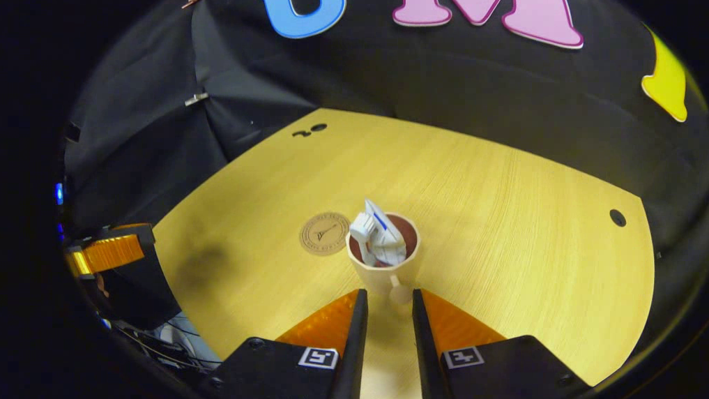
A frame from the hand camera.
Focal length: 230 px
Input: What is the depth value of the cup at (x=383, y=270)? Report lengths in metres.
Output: ~0.195m
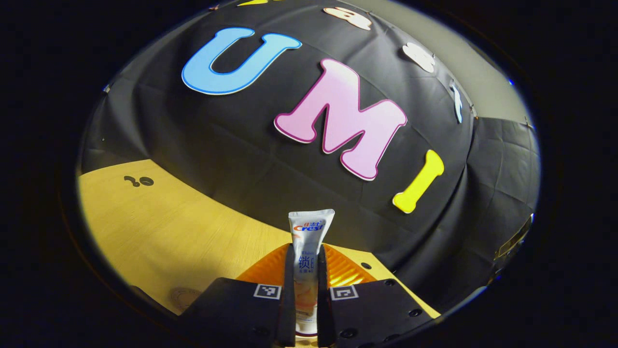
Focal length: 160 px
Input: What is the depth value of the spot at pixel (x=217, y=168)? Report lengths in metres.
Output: ~0.408m
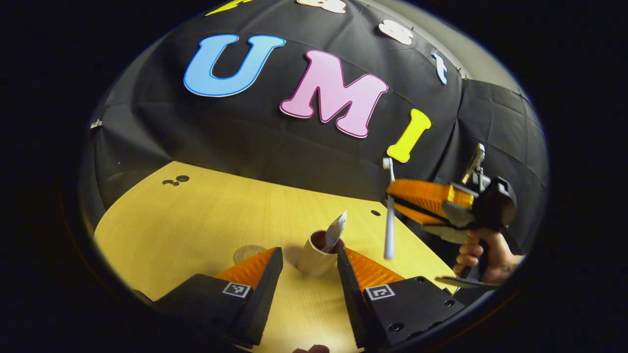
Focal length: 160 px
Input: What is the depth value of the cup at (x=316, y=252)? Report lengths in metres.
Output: ~0.248m
